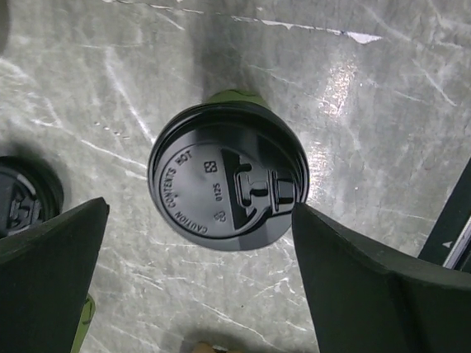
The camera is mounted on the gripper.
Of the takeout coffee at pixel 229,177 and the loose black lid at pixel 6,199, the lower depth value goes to the takeout coffee.
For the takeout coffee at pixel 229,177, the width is 0.085 meters.
